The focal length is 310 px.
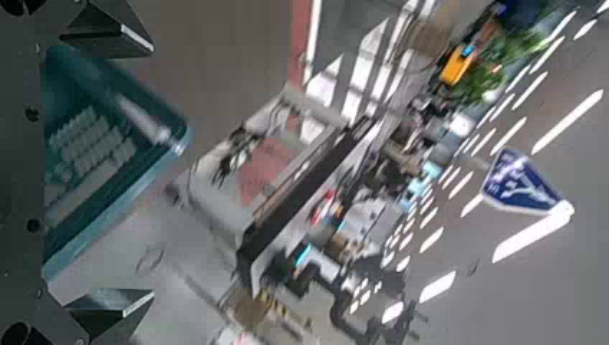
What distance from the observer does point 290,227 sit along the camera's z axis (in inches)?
63.52

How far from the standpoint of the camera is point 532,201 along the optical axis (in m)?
1.779

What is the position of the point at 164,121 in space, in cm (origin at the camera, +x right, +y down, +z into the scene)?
(-17.0, -6.5, 37.1)

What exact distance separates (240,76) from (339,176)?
1.291 metres

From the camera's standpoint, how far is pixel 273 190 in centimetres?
167.8

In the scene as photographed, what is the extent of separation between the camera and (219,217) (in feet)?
5.121

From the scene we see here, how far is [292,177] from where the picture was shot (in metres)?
1.778

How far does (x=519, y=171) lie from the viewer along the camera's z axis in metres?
1.869

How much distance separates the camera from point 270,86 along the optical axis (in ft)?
2.562

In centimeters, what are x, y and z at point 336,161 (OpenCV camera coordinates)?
(16.6, -7.9, 172.1)

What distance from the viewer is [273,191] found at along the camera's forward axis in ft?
5.505

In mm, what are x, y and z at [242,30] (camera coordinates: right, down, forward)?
(-121, -272, 580)

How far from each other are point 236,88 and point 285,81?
7.18 inches

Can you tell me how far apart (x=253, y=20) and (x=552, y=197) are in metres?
2.001

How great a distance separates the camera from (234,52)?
602 millimetres
